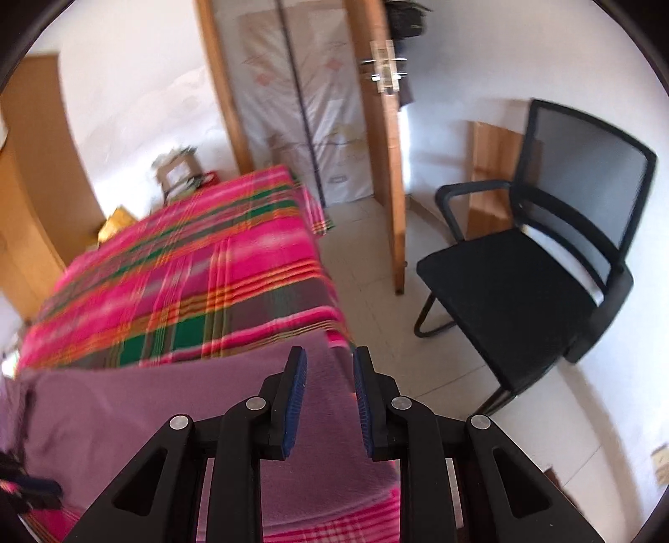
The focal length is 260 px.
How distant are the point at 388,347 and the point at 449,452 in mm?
932

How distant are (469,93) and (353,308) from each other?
1079 millimetres

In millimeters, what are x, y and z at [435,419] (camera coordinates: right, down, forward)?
(31, 41, 67)

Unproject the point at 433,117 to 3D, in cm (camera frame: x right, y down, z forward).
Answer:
(50.2, -85.3, 102.3)

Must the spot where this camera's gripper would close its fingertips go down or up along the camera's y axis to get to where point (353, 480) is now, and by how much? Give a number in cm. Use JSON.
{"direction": "down", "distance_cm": 5.6}

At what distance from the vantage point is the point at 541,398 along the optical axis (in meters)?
0.638

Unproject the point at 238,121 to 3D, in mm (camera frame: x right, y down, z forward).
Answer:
(-517, -906, 1127)

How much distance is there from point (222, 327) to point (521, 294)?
2.154ft

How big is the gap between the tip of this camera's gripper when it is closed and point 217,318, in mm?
134

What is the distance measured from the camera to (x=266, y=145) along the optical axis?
1.449 meters

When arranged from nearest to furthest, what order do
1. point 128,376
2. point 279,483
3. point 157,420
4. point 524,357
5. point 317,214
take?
point 279,483 < point 157,420 < point 128,376 < point 524,357 < point 317,214

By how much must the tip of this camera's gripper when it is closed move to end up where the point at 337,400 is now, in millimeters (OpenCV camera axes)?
(1, 26, 5)

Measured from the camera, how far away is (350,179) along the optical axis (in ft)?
5.799

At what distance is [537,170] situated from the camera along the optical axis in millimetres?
529

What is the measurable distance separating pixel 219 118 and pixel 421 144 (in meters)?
1.118

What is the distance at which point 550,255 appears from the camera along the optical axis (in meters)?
0.597

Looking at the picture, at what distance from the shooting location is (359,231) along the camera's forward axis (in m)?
1.571

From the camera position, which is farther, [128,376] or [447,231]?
[447,231]

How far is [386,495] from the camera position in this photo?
93 mm

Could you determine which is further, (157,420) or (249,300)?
(249,300)

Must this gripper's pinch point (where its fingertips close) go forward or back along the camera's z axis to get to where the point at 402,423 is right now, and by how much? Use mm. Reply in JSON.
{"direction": "back", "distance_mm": 59}

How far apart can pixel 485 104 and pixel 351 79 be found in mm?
1006

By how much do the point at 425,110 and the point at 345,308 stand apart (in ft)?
3.628

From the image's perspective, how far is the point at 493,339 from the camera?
1.540 feet

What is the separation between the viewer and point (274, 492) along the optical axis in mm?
98

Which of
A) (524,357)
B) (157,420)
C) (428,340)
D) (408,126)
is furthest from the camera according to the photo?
(408,126)

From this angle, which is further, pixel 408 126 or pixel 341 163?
pixel 341 163
